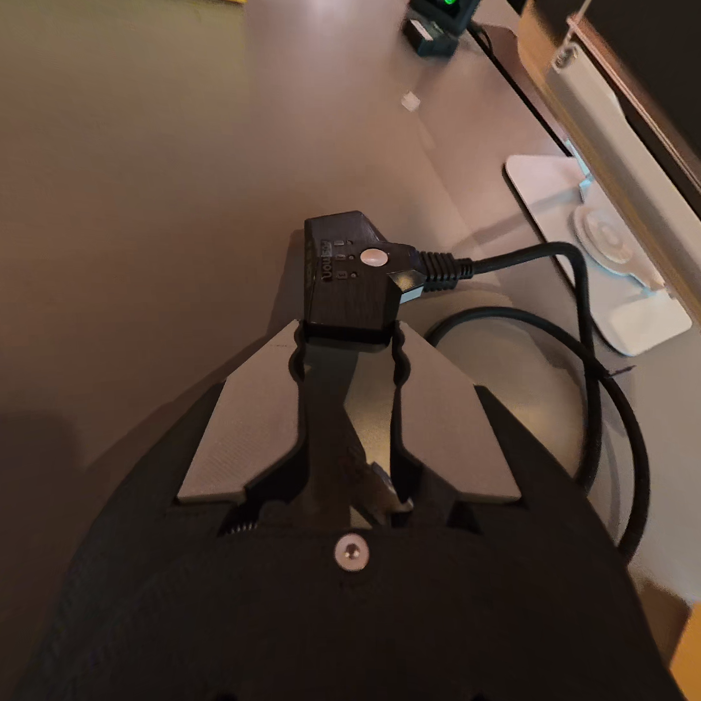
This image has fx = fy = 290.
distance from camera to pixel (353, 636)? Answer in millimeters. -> 41 mm
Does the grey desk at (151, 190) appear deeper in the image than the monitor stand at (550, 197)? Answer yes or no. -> No
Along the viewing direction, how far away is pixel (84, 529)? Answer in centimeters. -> 11.1 cm
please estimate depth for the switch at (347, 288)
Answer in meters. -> 0.140 m
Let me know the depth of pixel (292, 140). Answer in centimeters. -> 21.4 cm
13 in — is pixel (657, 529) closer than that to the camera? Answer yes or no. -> Yes
